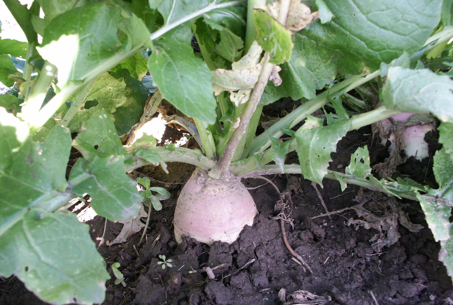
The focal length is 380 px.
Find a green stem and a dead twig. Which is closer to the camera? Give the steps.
Green stem: at (333, 176), depth ≈ 42.8 cm
Dead twig: at (283, 230), depth ≈ 48.6 cm
Comparison: 42.8 < 48.6
Closer: green stem
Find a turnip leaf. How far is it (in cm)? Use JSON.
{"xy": [89, 40], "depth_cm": 34.3}
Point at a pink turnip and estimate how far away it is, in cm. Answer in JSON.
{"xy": [213, 208], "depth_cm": 48.4}
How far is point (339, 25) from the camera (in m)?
0.376
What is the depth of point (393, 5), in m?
0.358
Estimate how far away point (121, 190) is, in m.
0.334
